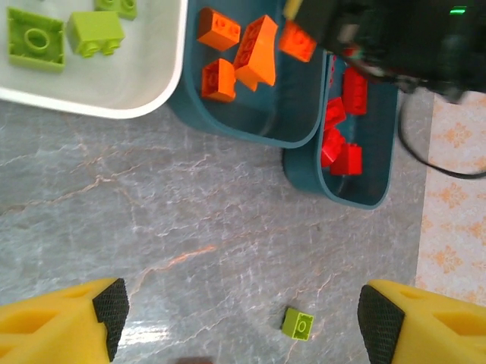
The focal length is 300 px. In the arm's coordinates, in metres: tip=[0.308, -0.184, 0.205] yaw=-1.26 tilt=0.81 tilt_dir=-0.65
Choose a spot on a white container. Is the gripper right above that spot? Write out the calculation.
White container: at (91, 99)
Going straight down, the gripper lands at: (91, 223)
Error right in the image ≈ 0.002 m
Error up in the image ≈ 0.100 m
Image right, in the arm's axes = (cos(yaw), sin(yaw)) = (cos(-1.26), sin(-1.26)) = (0.306, -0.952)
Image up, in the arm's axes = (-sin(yaw), cos(yaw)) = (0.952, 0.306)
Move = error right × image right + error up × image up = 0.002 × (0.306, -0.952) + 0.100 × (0.952, 0.306) = (0.096, 0.029) m
Goal = tip + move = (0.308, -0.184) + (0.096, 0.029) = (0.404, -0.155) m
Length of the move = √(0.096² + 0.029²) = 0.100 m
Lined up (within 0.02 m)? 0.100 ≥ 0.02, so no
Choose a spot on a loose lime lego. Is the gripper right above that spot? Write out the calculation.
Loose lime lego: at (296, 324)
Going straight down, the gripper lands at: (91, 223)
Error right in the image ≈ 0.223 m
Error up in the image ≈ -0.148 m
Image right, in the arm's axes = (cos(yaw), sin(yaw)) = (cos(-1.26), sin(-1.26)) = (0.306, -0.952)
Image up, in the arm's axes = (-sin(yaw), cos(yaw)) = (0.952, 0.306)
Move = error right × image right + error up × image up = 0.223 × (0.306, -0.952) + (-0.148) × (0.952, 0.306) = (-0.073, -0.258) m
Goal = tip + move = (0.308, -0.184) + (-0.073, -0.258) = (0.235, -0.442) m
Length of the move = √((-0.073)² + (-0.258)²) = 0.268 m
Lined up (within 0.02 m)? 0.268 ≥ 0.02, so no
